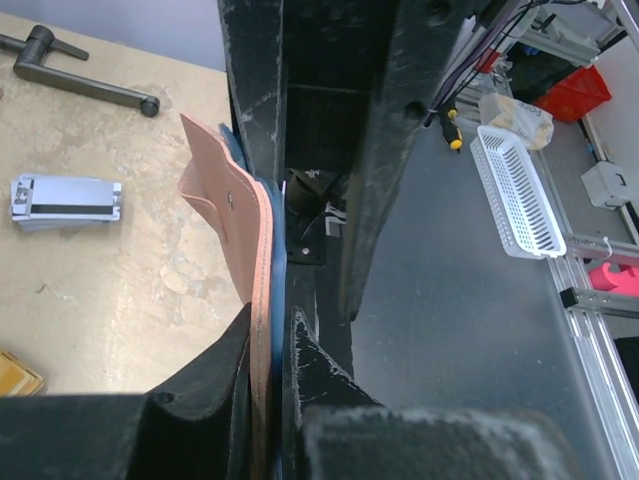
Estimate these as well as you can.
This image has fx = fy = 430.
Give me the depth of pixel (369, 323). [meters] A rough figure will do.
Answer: 0.58 metres
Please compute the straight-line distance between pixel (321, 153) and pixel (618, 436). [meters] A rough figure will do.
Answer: 0.70 metres
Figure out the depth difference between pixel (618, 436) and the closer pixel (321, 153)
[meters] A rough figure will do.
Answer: 0.44 metres
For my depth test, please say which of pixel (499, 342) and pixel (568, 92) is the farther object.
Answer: Pixel (568, 92)
